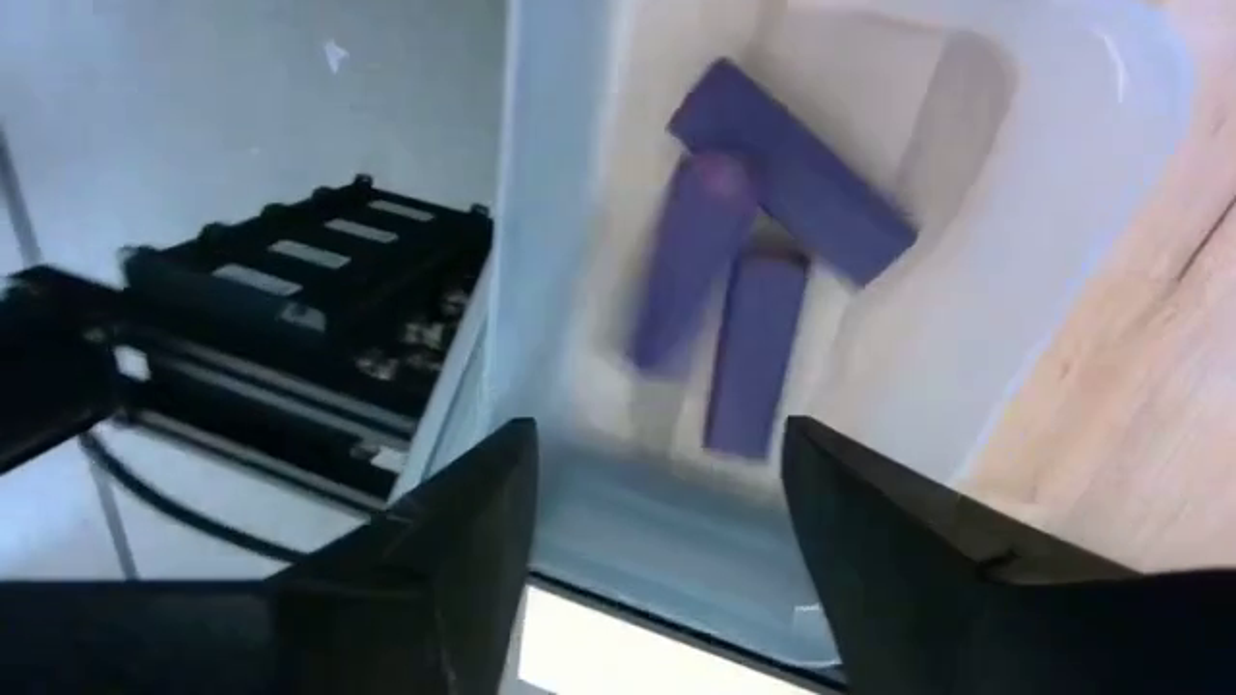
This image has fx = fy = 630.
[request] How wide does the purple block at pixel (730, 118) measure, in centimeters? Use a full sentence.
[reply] To grasp the purple block at pixel (730, 118), the gripper must open about 2.3 cm.
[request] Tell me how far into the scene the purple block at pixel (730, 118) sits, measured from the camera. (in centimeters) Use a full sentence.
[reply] The purple block at pixel (730, 118) appears at a camera distance of 17.9 cm.
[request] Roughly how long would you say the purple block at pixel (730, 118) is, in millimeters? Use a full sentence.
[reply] At its longest, the purple block at pixel (730, 118) measures roughly 76 mm.
